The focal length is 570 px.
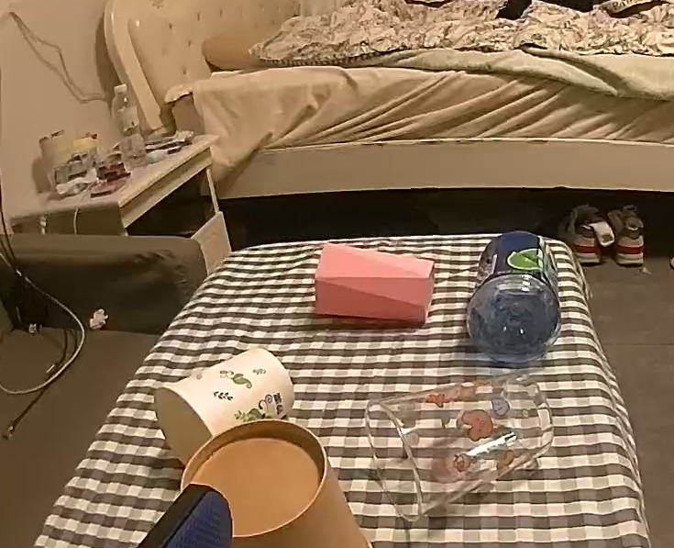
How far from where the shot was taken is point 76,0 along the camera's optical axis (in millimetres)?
1402

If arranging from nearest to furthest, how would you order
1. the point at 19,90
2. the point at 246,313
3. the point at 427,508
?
the point at 427,508, the point at 246,313, the point at 19,90

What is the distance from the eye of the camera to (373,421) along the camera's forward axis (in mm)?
385

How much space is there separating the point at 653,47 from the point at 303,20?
109.7 centimetres

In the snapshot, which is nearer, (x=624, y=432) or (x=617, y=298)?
(x=624, y=432)

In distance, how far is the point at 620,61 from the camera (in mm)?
1251

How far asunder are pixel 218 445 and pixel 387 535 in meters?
0.110

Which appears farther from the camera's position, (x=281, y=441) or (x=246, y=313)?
(x=246, y=313)

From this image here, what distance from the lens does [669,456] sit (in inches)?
34.03

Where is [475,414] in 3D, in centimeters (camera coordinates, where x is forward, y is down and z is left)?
(29.2, 7.6, -7.4)

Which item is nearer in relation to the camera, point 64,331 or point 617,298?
point 64,331

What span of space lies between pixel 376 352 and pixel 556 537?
0.221m

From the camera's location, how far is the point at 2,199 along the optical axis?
48.72 inches

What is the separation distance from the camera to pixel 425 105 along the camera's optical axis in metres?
1.440

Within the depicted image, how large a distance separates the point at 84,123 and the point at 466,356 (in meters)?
1.481

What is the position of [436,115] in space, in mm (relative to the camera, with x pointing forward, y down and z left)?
(1438, -421, -249)

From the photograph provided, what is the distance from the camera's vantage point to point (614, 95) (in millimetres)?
1262

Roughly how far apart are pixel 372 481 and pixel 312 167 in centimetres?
131.9

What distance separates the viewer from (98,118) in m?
1.571

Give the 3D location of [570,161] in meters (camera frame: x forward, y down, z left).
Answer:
(1.375, -0.308, -0.599)

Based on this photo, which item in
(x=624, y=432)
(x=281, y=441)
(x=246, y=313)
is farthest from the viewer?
(x=246, y=313)

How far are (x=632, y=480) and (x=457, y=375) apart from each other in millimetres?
155

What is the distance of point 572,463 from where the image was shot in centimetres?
31.5
